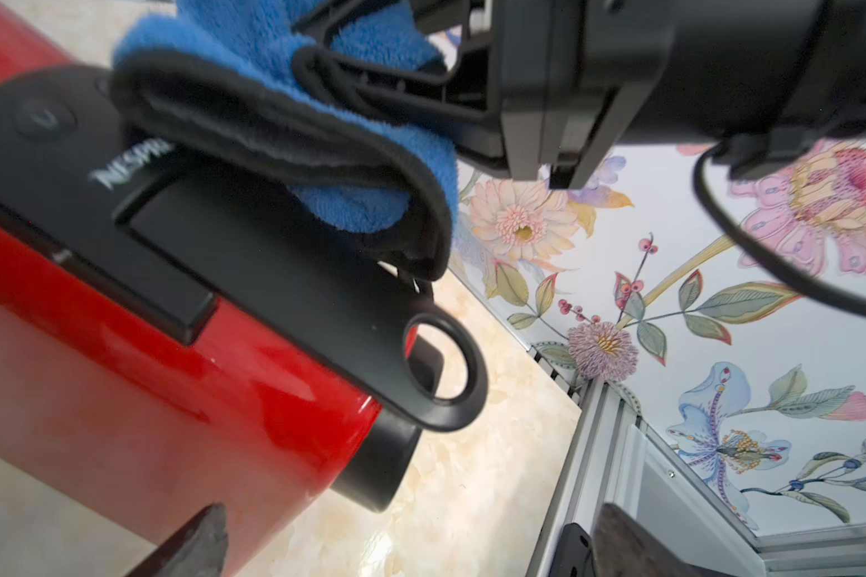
**Question:** Is a left pan the correct fix for the fluffy blue cloth at (230,27) being off-centre?
**Answer:** yes

**Question:** In a selfie-style mirrored version of this photo, is the fluffy blue cloth at (230,27) on the left side?
**Answer:** no

**Question:** Turned upside down by a half turn, would the image show the red machine at (159,417) in its left half?
**Answer:** no

